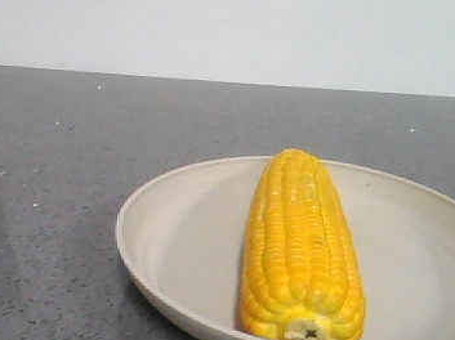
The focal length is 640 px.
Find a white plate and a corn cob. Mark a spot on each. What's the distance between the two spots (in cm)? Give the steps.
White plate: at (442, 274), depth ≈ 32.6 cm
Corn cob: at (299, 294), depth ≈ 23.8 cm
Gap across the image ≈ 8.5 cm
Depth gap = 32.6 − 23.8 = 8.8 cm
Total distance = √(gap across the image² + depth gap²) = √(8.5² + 8.8²) = 12.2 cm
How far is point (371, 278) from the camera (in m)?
0.324
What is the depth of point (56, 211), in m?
0.376
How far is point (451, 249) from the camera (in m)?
0.342
